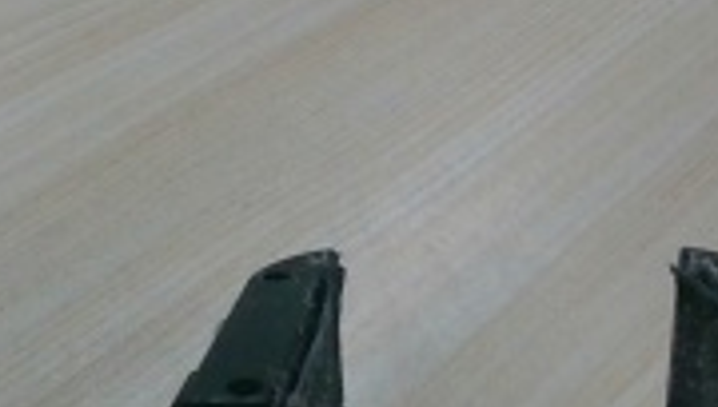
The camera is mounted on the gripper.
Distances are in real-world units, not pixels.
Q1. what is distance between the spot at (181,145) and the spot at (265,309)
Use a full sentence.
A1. Measured point to point, the spot at (181,145) and the spot at (265,309) are 11.1 cm apart.

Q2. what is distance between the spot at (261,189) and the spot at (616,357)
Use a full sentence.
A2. Measured point to point, the spot at (261,189) and the spot at (616,357) are 8.4 cm apart.

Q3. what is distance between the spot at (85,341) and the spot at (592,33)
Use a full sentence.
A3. Measured point to point, the spot at (85,341) and the spot at (592,33) are 14.9 cm apart.

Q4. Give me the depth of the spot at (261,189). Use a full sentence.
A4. The distance between the lens and the spot at (261,189) is 19.1 cm.

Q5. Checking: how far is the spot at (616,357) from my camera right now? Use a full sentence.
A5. Measured from the camera, the spot at (616,357) is 17.6 cm away.

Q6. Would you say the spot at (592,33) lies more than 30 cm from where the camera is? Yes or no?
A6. no

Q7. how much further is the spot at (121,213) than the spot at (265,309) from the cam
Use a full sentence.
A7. The difference in camera distance, the spot at (121,213) minus the spot at (265,309), is 9.3 cm.

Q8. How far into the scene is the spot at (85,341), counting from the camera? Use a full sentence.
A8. Relative to the camera, the spot at (85,341) sits at a depth of 16.8 cm.

